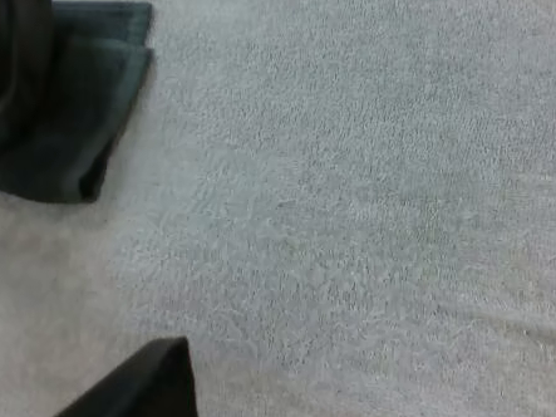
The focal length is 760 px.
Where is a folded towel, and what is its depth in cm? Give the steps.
Pixel: (75, 116)
Opposite edges: (20, 196), (98, 3)
Size in the image = √((98 - 20)² + (196 - 3)²) = 208 px
Actual size ≈ 16.0 cm
Depth = focal length · actual size / size in the image = 760 · 16.0 / 208 = 58.5 cm
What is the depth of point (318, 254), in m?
0.463
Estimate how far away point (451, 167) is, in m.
0.448
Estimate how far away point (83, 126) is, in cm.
54.9
